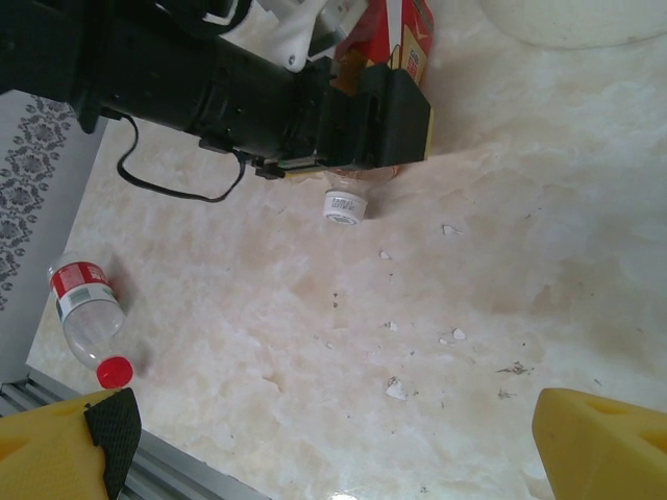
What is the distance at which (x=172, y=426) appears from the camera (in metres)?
0.396

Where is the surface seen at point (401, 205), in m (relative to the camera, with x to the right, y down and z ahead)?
(0.052, -0.037, 0.314)

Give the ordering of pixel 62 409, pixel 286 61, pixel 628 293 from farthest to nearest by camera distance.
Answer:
1. pixel 286 61
2. pixel 628 293
3. pixel 62 409

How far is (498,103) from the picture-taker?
290 mm

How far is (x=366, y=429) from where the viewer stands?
27.9 centimetres

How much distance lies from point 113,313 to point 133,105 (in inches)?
14.24

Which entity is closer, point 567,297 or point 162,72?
point 162,72

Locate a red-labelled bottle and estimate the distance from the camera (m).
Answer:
[85,303], 0.462 m

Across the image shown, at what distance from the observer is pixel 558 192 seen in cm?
25.0

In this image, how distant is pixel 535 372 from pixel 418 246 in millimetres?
111

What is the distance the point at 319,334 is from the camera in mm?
325

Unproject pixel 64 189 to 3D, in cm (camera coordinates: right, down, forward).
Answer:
(-48.8, -11.8, 73.4)

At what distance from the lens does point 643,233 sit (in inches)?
8.60

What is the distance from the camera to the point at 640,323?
209 mm

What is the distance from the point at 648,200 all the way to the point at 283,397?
27.7cm

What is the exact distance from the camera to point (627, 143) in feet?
0.771

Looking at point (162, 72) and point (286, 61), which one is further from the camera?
point (286, 61)

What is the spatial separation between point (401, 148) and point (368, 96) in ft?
0.113
